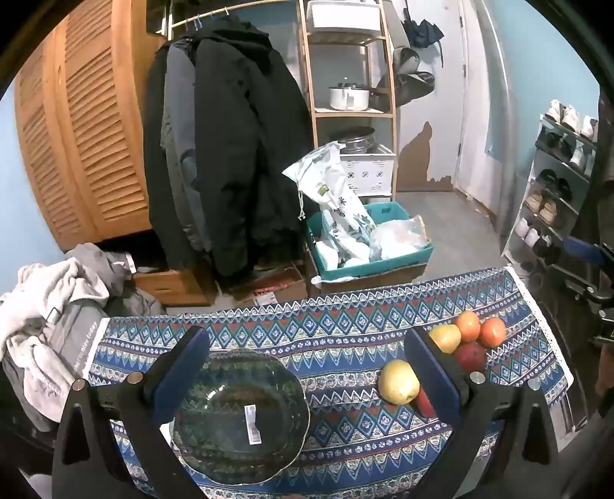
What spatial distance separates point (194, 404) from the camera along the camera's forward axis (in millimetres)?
341

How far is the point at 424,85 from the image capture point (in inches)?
23.17

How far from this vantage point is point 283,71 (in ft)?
2.154

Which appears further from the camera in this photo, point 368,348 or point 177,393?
point 368,348

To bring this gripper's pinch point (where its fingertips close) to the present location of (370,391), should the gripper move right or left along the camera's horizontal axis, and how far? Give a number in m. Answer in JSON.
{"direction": "right", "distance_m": 0.111}

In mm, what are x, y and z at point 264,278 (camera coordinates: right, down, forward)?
(-158, 74, 897)

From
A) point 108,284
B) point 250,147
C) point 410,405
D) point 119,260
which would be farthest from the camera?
point 119,260

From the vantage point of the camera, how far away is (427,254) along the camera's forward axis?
2.072ft

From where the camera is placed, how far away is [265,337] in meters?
0.445

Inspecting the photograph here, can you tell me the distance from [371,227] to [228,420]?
0.636 meters

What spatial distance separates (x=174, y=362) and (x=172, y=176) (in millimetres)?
583

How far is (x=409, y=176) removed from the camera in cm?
161.8

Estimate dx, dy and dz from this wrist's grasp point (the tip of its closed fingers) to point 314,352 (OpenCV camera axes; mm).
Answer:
(15, 131, 265)

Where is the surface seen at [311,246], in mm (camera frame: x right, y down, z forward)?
(18, -37, 682)

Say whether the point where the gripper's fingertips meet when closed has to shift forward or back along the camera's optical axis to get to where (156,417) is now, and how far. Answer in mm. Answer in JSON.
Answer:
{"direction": "back", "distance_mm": 77}

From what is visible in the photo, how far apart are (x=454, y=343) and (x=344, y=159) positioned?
632mm

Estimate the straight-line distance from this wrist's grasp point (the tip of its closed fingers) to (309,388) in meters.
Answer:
0.281

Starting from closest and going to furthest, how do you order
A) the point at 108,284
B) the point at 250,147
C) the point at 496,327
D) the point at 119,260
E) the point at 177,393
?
the point at 177,393, the point at 496,327, the point at 250,147, the point at 108,284, the point at 119,260

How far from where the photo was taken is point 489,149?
119.4cm

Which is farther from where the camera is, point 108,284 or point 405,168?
point 405,168

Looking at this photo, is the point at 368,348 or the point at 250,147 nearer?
the point at 368,348

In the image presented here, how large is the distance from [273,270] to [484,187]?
1677 mm

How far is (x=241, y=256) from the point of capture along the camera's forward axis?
2.165ft

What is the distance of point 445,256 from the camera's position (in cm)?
109.8

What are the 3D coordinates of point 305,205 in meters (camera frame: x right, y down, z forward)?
(-0.001, -0.146, 0.627)

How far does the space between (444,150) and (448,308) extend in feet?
5.236

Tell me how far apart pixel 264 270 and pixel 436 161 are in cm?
156.0
